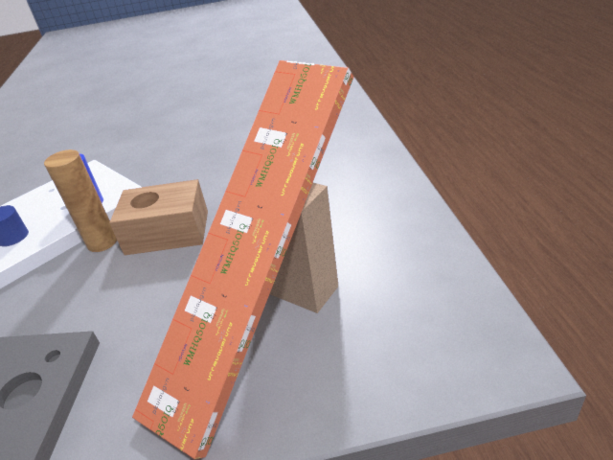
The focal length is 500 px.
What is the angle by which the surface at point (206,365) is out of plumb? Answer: 53 deg.
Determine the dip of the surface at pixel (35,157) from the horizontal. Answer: 0 deg.
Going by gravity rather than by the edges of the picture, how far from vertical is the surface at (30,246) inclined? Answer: 90 deg.
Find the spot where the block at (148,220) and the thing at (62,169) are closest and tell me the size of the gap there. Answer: 12 millimeters.
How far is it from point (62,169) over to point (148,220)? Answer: 76 millimeters.
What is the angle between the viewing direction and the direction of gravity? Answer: 52 deg.
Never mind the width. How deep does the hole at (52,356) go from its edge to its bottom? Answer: 5 millimeters.
